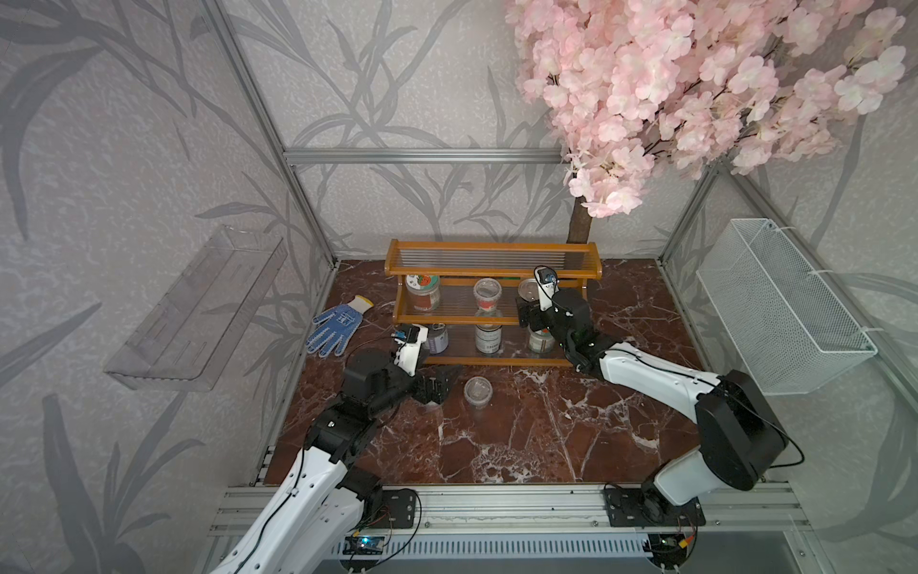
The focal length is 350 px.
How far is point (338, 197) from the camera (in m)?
1.082
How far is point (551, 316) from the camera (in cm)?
74.6
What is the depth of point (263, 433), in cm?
90.4
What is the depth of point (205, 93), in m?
0.723
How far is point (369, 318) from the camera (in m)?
1.073
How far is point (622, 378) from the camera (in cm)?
59.6
